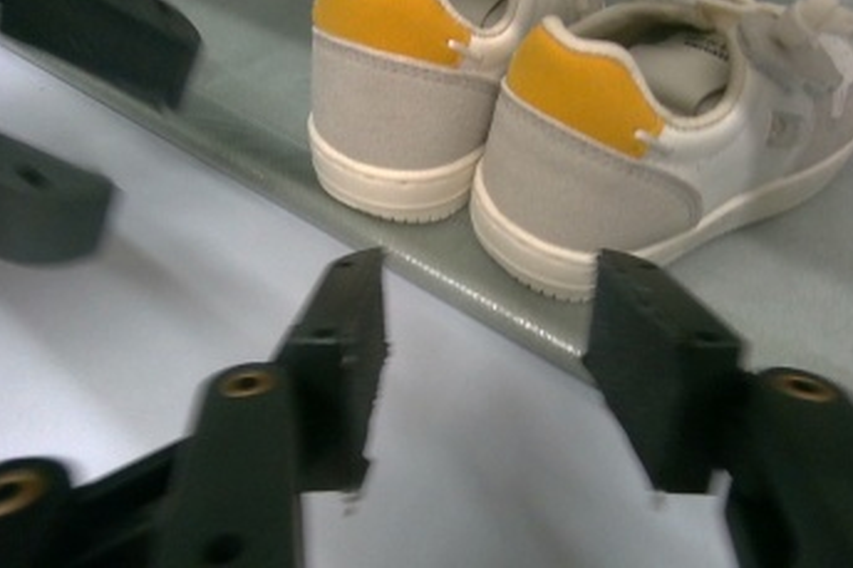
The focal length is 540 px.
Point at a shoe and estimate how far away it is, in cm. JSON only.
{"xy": [683, 112], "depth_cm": 12.9}
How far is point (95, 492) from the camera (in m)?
0.060
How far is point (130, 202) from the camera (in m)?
0.189
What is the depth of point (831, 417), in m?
0.063
